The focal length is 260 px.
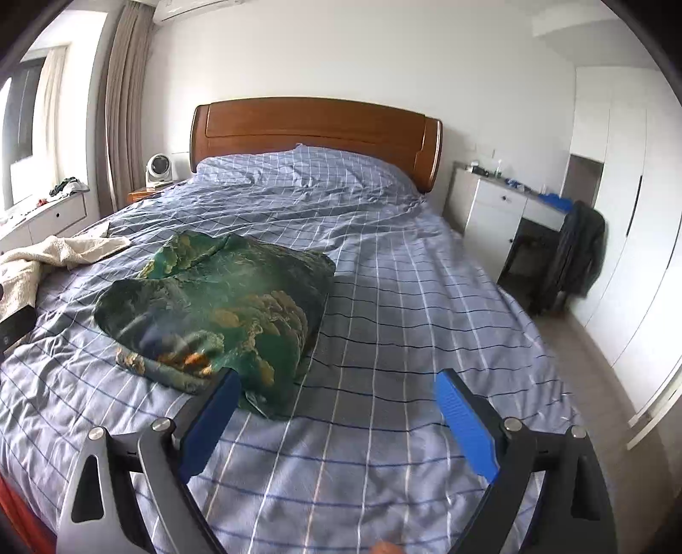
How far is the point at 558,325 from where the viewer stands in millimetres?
1456

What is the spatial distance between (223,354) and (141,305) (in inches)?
4.38

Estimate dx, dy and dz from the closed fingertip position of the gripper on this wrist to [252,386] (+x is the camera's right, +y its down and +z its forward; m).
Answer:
(-0.076, 0.046, 0.088)

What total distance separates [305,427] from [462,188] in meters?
1.806

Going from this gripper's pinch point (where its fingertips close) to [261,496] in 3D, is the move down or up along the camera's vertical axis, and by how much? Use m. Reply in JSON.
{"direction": "down", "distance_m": 0.146}

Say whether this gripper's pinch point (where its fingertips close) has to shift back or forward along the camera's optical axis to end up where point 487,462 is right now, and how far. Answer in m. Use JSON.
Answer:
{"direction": "back", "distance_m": 0.069}

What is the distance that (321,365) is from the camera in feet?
1.089

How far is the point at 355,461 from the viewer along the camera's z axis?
8.77 inches

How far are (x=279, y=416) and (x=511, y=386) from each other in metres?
0.322

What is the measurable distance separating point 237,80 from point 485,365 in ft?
7.073

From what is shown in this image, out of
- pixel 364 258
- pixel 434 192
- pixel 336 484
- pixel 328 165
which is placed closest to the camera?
pixel 336 484

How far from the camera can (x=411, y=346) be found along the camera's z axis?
1.252ft

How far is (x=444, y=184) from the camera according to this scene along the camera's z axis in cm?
175.9

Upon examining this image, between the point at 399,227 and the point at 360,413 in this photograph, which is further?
the point at 399,227

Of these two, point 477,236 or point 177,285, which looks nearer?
point 177,285

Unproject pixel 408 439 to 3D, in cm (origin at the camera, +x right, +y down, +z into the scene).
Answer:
(8.1, 16.1, 25.1)

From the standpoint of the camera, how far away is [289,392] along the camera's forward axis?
0.258m

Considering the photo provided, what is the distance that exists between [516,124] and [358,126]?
132.8 centimetres

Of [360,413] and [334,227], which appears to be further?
[334,227]

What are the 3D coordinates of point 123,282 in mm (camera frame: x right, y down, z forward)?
(-237, -13, 223)

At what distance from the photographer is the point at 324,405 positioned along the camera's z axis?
0.279 m

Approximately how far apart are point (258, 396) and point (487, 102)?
7.459ft

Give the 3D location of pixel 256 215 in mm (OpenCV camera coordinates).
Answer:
(-271, -267, 842)

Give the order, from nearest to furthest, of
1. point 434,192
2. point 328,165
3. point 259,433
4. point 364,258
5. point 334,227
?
1. point 259,433
2. point 364,258
3. point 334,227
4. point 328,165
5. point 434,192

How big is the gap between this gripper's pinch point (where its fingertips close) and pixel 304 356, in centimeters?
22.1

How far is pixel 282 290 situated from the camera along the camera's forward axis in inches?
12.42

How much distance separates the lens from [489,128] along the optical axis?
1467mm
